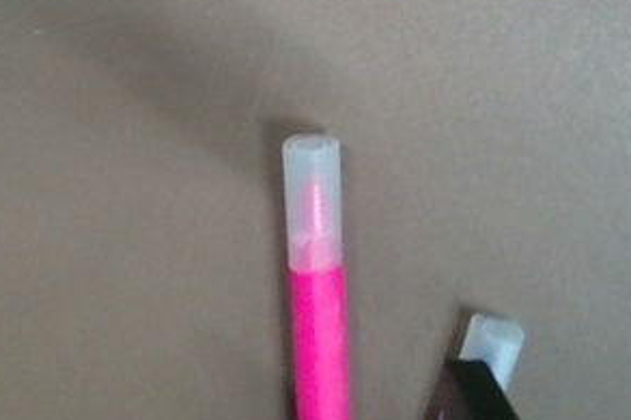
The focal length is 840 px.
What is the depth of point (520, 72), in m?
0.22
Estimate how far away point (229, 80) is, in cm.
22.9
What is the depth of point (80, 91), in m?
0.23
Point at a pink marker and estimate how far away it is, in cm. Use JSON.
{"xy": [317, 371], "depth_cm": 23.8}
